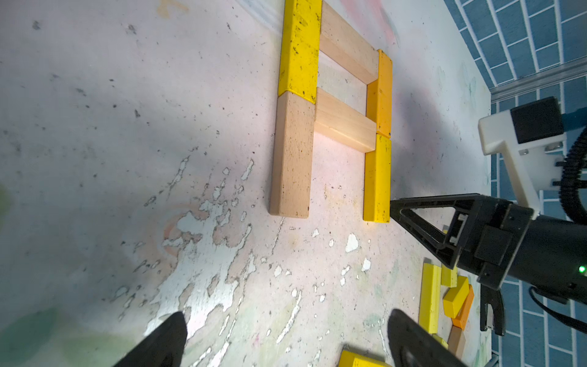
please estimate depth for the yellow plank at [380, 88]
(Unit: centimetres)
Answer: approximately 23.0 cm
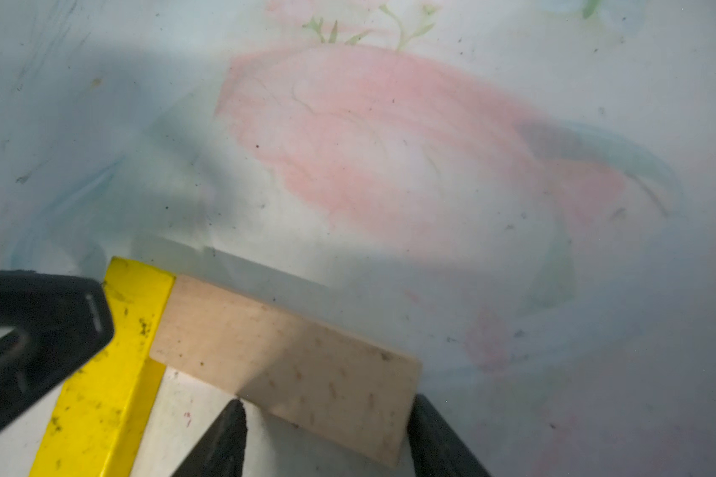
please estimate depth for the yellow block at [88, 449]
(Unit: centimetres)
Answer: approximately 9.8 cm
